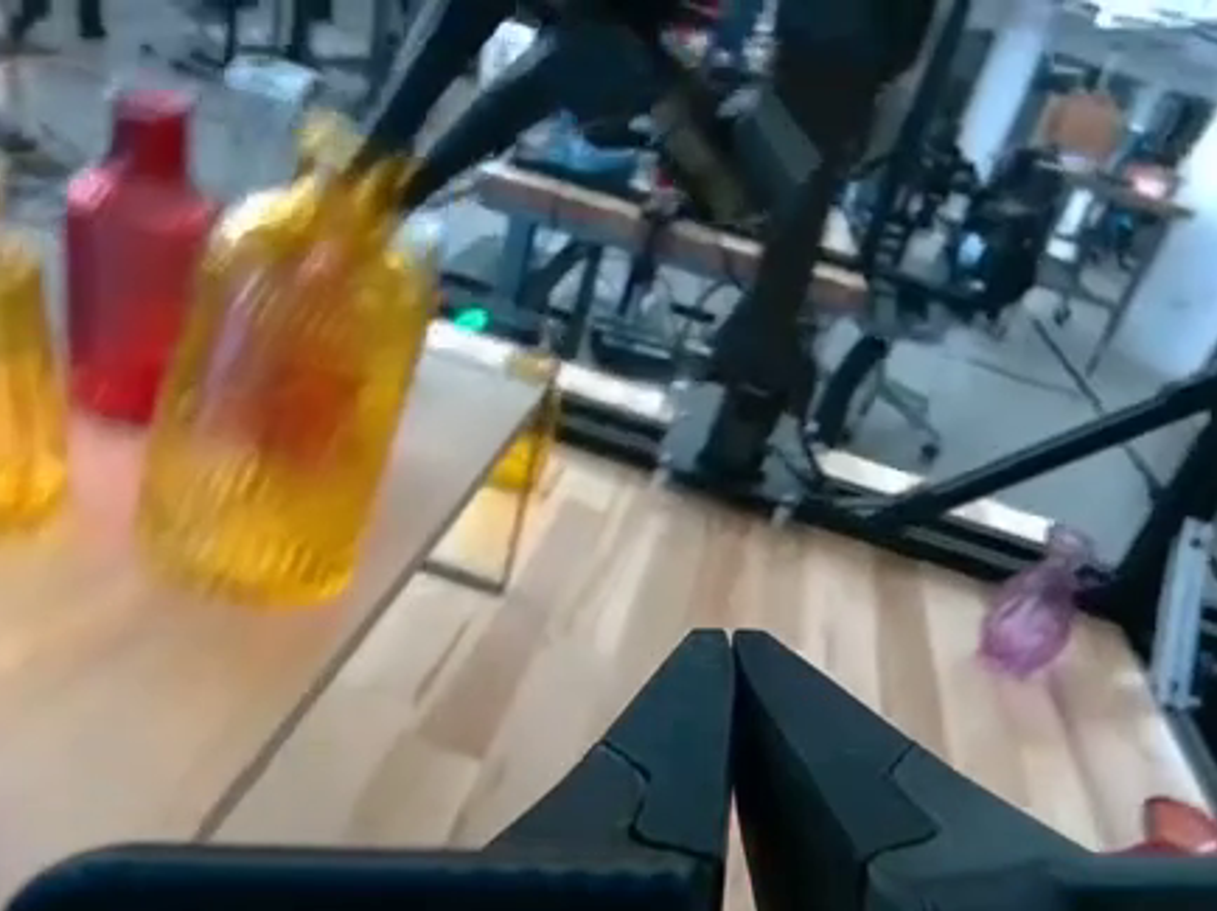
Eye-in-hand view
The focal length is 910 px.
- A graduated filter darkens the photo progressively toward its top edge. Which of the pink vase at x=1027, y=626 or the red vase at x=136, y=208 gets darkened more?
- the red vase
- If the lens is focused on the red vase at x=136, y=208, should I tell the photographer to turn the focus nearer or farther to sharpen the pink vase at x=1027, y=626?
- farther
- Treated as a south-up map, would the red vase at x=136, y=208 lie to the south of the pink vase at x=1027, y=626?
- yes
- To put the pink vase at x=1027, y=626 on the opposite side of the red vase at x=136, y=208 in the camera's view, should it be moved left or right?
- left
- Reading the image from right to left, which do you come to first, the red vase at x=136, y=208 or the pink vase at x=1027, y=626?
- the pink vase
